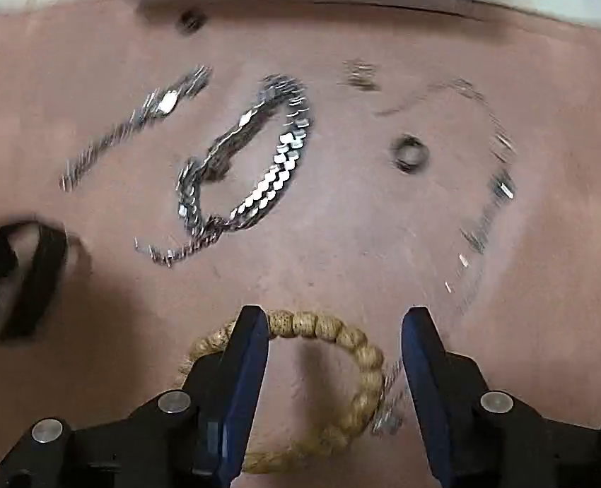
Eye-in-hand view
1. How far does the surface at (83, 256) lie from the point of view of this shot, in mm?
191 millimetres
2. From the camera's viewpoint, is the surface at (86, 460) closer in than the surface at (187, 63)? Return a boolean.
true
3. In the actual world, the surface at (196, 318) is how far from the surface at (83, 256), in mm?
68 millimetres
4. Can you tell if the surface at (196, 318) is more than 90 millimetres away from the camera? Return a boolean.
true
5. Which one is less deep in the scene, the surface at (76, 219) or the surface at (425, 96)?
the surface at (425, 96)
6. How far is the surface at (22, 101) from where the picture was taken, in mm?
220 millimetres
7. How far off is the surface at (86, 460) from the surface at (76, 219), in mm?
153 millimetres
